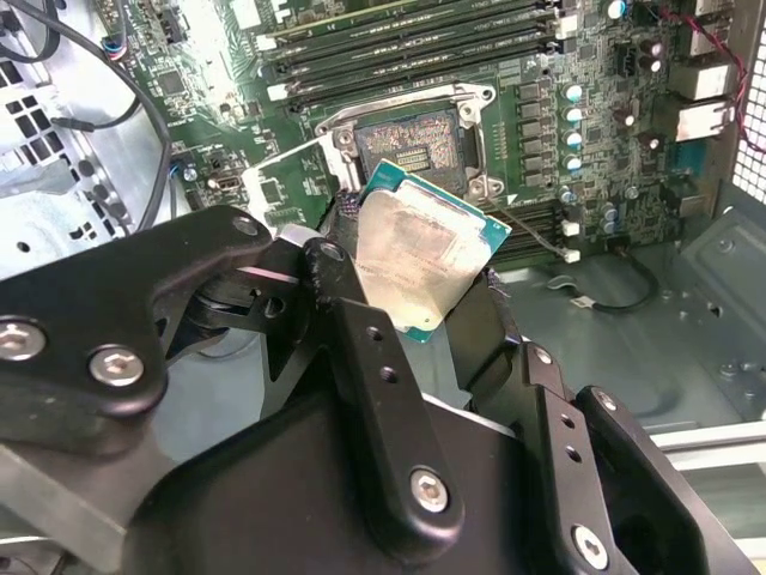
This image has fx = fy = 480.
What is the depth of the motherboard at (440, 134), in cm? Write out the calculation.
True size ~ 29.7 cm
Opposite edges: (171, 134), (716, 134)
Apparent size = 716 - 171 = 545 px
Distance from the camera = focal length * true size / apparent size = 480 * 29.7 / 545 = 26.2 cm
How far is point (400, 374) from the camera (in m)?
0.081
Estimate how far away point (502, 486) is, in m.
0.078
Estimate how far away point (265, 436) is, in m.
0.066
